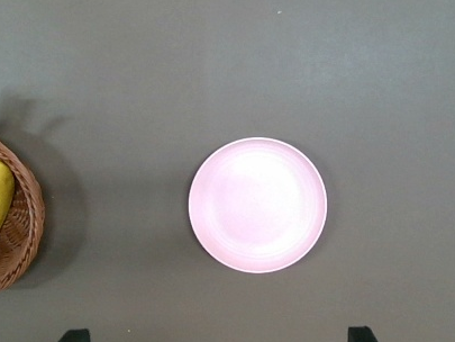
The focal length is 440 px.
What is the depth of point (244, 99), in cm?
61.8
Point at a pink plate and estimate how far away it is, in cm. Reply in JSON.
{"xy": [257, 205], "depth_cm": 63.0}
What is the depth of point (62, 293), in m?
0.671
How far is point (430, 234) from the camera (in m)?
0.641
